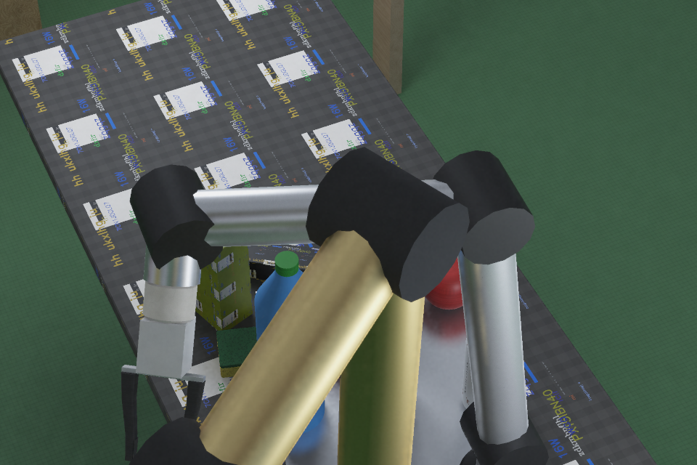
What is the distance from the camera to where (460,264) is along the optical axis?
1.93 meters

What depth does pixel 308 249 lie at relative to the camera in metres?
2.56

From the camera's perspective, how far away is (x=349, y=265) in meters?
1.60

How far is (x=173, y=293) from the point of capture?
1.93m

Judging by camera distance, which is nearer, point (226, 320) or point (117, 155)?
point (226, 320)

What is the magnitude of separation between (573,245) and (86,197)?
1.34 m

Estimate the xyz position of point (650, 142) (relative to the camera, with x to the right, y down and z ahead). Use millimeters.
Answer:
(678, -201, 3890)

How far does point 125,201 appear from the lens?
2.67m

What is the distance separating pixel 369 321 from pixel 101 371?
1.93 metres

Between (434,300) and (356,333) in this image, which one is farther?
(434,300)

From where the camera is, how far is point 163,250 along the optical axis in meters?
1.91

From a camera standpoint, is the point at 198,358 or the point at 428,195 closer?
the point at 428,195

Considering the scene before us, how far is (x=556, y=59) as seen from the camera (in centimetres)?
407.9

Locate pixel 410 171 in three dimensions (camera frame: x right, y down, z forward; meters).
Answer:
(0.097, -0.095, 2.715)

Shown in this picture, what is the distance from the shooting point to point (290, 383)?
156.3cm

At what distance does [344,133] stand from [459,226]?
1.15 metres

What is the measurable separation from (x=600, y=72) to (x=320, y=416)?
1891mm

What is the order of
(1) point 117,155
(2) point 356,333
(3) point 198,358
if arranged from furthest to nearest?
(1) point 117,155
(3) point 198,358
(2) point 356,333

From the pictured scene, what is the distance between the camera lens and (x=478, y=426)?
218.7 centimetres

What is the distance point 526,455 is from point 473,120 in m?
1.83

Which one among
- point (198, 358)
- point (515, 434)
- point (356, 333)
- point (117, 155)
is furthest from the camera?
point (117, 155)

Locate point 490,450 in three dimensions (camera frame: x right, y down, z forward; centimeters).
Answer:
(17.9, 27.4, 218.4)

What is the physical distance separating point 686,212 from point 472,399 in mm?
1514
